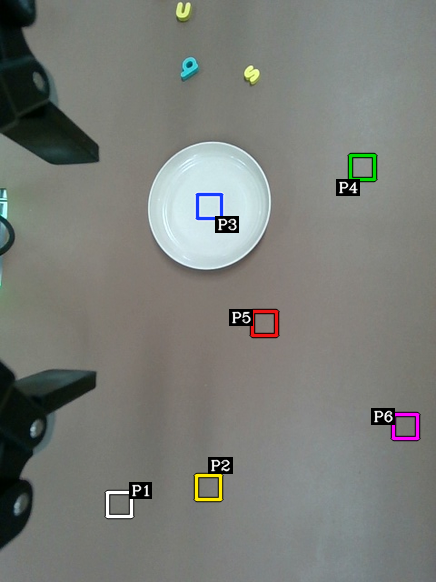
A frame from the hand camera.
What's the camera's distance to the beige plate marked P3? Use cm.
roughly 56.9 centimetres

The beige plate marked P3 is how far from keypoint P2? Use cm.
roughly 45.9 centimetres

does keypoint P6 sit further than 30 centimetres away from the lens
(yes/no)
yes

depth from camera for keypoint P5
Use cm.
roughly 55.3 centimetres

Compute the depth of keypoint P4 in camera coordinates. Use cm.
roughly 51.8 centimetres

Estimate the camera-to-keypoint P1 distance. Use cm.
roughly 61.2 centimetres

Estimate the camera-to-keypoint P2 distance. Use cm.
roughly 57.5 centimetres

